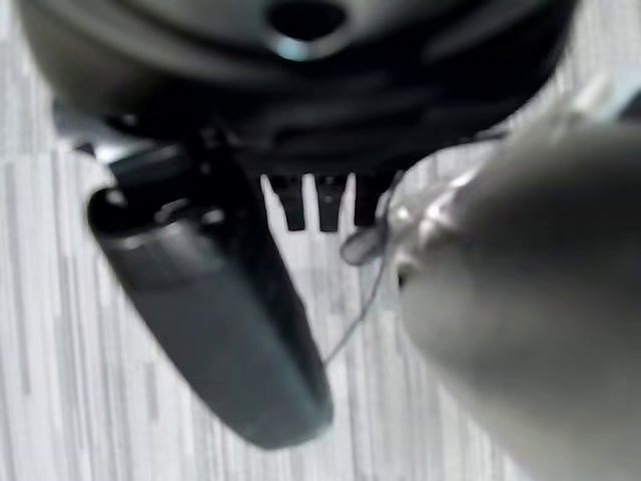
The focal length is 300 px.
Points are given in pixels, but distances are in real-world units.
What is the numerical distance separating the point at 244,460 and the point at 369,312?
43.4 cm

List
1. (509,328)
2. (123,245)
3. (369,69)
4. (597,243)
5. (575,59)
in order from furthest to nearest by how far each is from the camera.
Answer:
(575,59)
(509,328)
(597,243)
(123,245)
(369,69)

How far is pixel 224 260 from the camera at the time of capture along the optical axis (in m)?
0.074

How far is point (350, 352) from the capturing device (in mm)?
656

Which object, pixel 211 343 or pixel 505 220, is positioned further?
pixel 505 220

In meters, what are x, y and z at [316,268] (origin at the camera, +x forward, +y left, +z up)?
(0.661, 0.005, -0.036)

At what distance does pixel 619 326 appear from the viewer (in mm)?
84

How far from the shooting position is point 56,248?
685mm

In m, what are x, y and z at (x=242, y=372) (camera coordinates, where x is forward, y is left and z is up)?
(0.095, 0.024, -0.038)

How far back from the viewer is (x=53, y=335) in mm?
698

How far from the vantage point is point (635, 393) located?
0.262 feet

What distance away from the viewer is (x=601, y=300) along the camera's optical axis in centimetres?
9.0

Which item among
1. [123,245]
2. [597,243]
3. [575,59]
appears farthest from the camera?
[575,59]

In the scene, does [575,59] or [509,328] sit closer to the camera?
[509,328]

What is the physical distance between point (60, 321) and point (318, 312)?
59.3 centimetres

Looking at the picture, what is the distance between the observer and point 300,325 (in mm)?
105

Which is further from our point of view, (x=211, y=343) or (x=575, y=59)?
(x=575, y=59)

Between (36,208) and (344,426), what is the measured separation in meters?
0.847

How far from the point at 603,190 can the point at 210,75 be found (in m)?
0.123

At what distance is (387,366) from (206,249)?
65.2 centimetres

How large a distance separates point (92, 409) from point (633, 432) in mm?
923

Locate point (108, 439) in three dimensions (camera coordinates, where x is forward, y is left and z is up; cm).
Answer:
(69.9, 48.6, -43.4)

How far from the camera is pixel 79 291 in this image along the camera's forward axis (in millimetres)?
686
